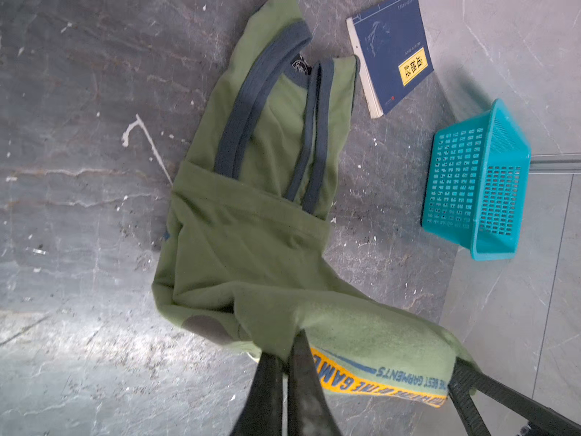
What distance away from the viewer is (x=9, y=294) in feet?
0.535

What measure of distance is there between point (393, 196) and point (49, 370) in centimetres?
47.0

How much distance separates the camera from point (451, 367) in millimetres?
171

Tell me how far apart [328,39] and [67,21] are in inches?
10.42

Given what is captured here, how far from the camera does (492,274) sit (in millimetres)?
660

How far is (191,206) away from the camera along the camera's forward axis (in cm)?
22.0

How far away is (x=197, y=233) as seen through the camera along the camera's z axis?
0.215m

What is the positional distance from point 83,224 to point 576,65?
72.4 cm

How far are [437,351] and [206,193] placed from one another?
209mm

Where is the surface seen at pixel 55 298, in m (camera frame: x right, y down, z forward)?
(-0.172, 0.055, 0.178)

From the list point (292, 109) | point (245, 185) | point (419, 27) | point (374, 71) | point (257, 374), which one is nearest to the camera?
point (257, 374)

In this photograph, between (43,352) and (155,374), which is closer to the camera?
(43,352)

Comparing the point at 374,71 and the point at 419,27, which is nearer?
the point at 374,71

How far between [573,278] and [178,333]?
2.648ft

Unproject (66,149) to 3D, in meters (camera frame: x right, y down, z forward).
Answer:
(-0.161, -0.046, 0.171)

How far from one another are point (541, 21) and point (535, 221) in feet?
1.483

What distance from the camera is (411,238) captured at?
0.499m

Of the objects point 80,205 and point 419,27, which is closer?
point 80,205

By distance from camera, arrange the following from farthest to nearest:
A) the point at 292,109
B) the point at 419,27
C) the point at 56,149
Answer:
1. the point at 419,27
2. the point at 292,109
3. the point at 56,149

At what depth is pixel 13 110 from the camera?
0.153 meters

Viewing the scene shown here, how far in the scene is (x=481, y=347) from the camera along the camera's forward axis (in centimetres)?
63.5

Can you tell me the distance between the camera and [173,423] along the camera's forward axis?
0.243 m

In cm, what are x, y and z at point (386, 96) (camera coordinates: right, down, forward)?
(14.7, -17.3, 36.9)
